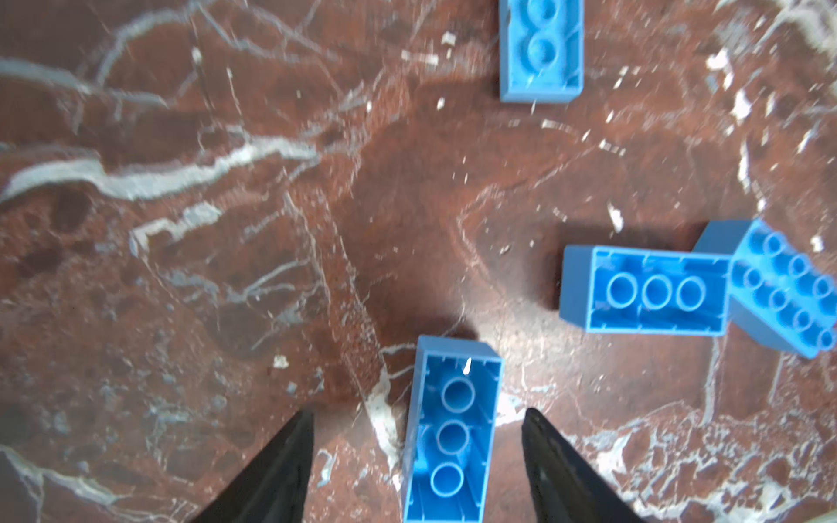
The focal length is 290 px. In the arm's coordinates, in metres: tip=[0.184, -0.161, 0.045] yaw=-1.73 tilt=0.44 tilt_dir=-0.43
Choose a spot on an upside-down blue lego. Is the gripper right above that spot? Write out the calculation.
Upside-down blue lego: at (452, 430)
Where the gripper would land: (403, 379)
Error right in the picture ≈ 0.018 m
Error up in the picture ≈ -0.014 m
Picture right, in the arm's axes = (cos(yaw), sin(yaw)) = (cos(-1.73), sin(-1.73)) = (-0.159, -0.987)
Picture up, in the arm's axes = (-sin(yaw), cos(yaw)) = (0.987, -0.159)
Move = error right × picture right + error up × picture up = 0.018 × (-0.159, -0.987) + (-0.014) × (0.987, -0.159) = (-0.017, -0.016) m
Goal = tip + move = (0.184, -0.161) + (-0.017, -0.016) = (0.167, -0.177) m
Length of the move = √((-0.017)² + (-0.016)²) = 0.023 m
Lined up (within 0.02 m)? 0.023 ≥ 0.02, so no
